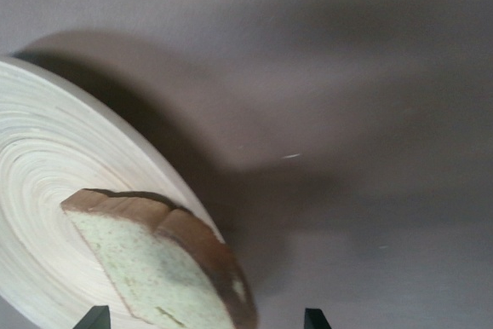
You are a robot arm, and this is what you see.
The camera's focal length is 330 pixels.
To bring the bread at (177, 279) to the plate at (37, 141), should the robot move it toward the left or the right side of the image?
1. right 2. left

2

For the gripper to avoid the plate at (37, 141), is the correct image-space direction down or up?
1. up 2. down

2

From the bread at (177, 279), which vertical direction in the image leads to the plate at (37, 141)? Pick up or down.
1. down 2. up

2

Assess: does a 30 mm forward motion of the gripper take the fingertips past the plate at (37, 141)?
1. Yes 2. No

2

